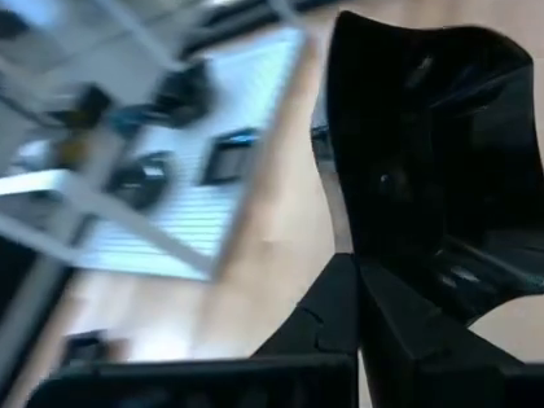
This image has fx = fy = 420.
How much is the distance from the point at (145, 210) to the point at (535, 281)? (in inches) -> approximately 17.0 in
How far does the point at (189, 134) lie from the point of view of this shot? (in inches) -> approximately 21.2 in
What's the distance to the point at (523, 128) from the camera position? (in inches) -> approximately 5.0 in
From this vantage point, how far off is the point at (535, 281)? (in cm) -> approximately 12.1 cm
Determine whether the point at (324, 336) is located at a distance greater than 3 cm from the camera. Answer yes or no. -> yes
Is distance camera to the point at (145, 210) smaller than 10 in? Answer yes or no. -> no
